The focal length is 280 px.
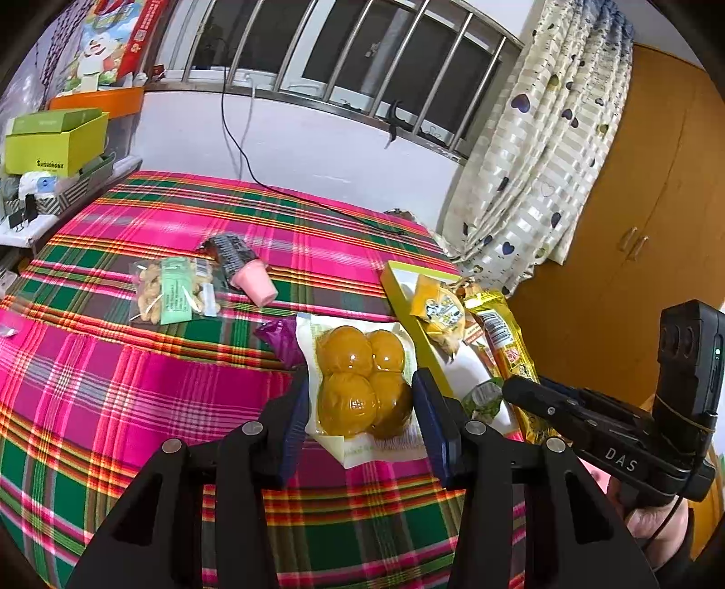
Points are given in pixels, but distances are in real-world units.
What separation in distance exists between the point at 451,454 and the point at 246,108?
82.6 centimetres

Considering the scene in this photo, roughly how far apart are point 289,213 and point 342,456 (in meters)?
0.478

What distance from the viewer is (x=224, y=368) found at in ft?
0.724

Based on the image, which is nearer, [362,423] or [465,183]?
[362,423]

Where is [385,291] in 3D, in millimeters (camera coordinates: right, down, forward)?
(36, -18, 401)

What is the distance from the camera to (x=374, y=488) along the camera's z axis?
7.40 inches

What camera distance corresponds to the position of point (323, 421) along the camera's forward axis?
10.8cm

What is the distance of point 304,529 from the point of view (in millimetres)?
145

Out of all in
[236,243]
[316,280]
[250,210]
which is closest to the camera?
[236,243]

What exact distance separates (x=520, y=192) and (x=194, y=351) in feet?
3.114

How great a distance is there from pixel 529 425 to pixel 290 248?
37.4 centimetres

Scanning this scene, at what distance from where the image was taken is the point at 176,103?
1.602ft

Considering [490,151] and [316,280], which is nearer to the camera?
[316,280]

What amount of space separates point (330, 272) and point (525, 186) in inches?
29.68

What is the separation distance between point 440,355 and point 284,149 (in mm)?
677

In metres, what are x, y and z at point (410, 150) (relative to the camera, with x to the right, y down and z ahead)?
(0.150, -0.464, 0.740)

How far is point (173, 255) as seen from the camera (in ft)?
0.974

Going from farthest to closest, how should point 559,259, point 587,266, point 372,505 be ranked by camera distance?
1. point 559,259
2. point 587,266
3. point 372,505

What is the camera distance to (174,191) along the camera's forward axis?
0.421 metres

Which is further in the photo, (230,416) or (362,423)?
(230,416)

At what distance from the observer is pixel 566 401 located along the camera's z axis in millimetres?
124

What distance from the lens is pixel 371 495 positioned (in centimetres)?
18.2

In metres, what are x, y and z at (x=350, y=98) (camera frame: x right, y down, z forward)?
(-0.028, -0.601, 0.652)
